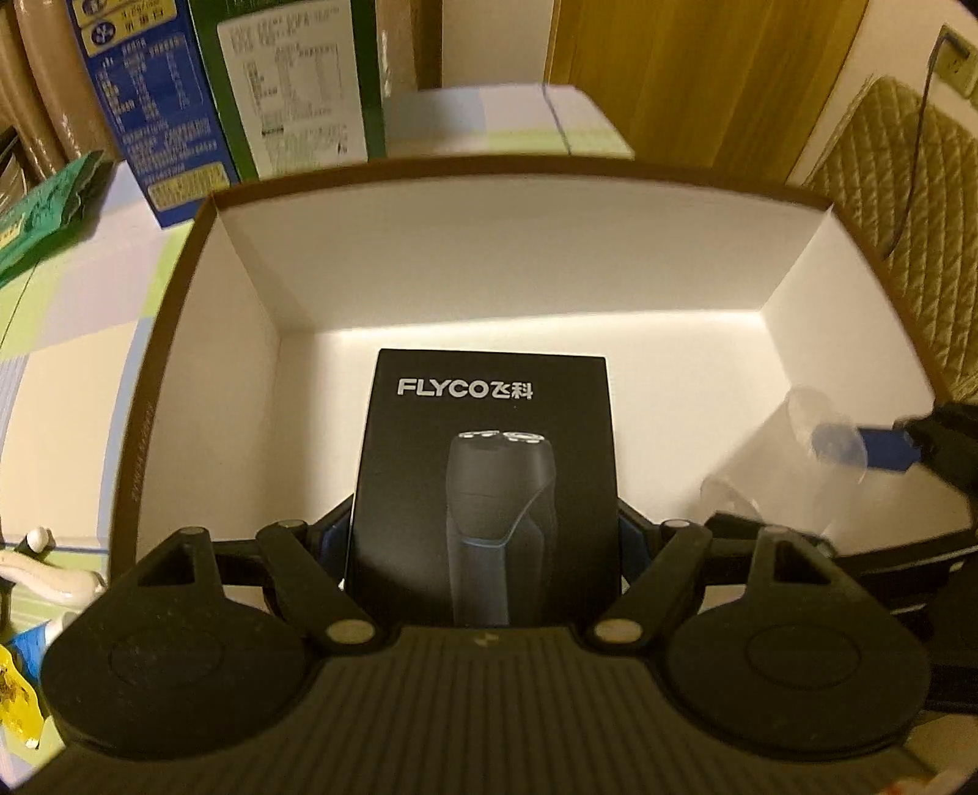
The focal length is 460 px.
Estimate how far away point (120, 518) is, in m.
0.098
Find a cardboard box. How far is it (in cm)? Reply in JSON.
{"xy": [293, 73], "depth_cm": 23.8}
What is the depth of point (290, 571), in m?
0.076
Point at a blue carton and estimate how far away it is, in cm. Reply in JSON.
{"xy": [171, 175], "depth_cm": 27.3}
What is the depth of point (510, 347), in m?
0.265
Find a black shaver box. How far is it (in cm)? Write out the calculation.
Pixel: (487, 495)
Edge pixels: (357, 485), (616, 492)
Span in pixels = √((616 − 357)² + (492 − 485)²) = 259 px
Real span ≈ 7.6 cm
Distance = focal length × real span / span in pixels = 460 × 7.6 / 259 = 13.5 cm
